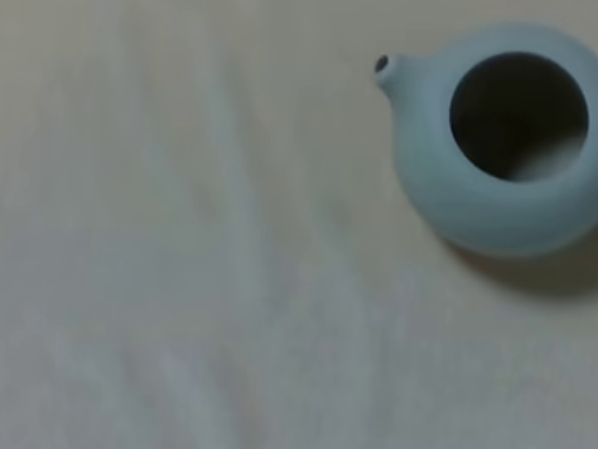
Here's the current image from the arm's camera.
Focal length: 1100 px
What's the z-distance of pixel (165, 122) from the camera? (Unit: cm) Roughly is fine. Its depth is about 45 centimetres.
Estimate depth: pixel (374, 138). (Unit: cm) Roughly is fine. I'd say 44 centimetres.
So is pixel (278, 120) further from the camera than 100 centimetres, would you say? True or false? False.
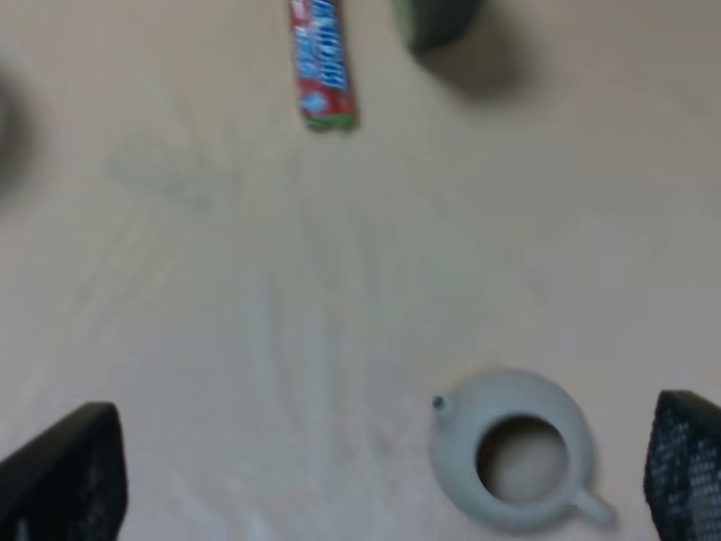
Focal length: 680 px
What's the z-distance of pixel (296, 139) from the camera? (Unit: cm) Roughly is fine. Its depth is about 41 centimetres.
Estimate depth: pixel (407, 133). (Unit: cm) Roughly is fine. I'd say 41 centimetres.
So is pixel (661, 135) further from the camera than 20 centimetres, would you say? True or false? True.
